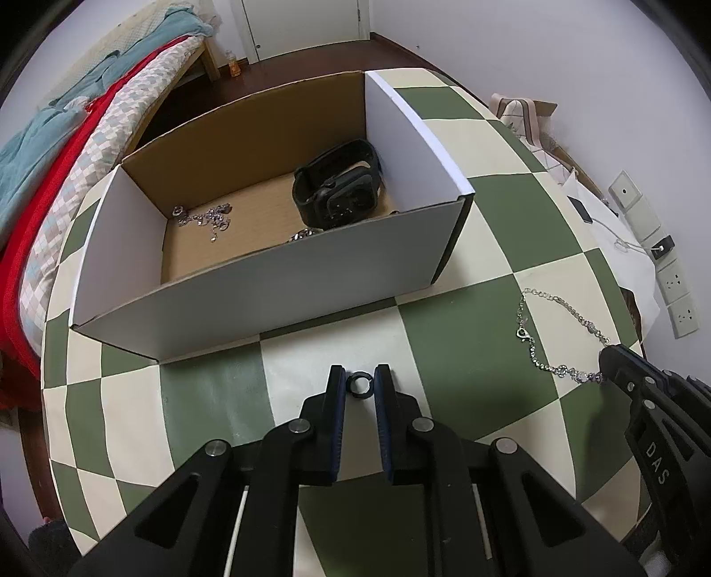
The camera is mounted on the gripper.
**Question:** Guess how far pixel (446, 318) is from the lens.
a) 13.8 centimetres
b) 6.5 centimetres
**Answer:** a) 13.8 centimetres

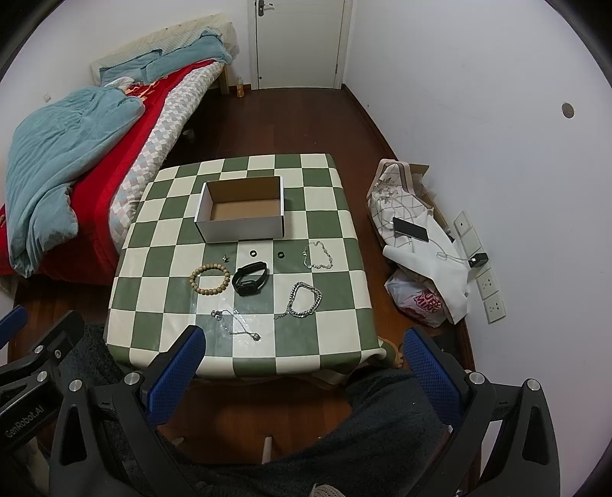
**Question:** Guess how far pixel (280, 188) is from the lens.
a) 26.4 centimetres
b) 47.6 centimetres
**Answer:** b) 47.6 centimetres

